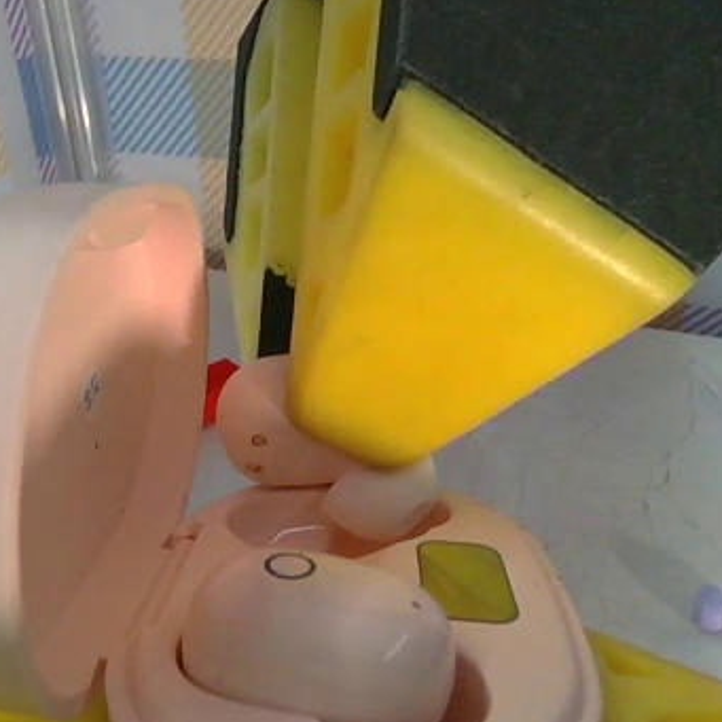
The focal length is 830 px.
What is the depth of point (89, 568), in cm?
7.5
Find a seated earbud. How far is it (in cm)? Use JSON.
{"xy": [327, 638], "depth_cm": 5.9}
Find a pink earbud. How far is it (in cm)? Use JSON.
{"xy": [373, 502], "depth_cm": 9.1}
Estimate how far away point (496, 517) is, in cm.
9.1
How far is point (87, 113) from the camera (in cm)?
76.4
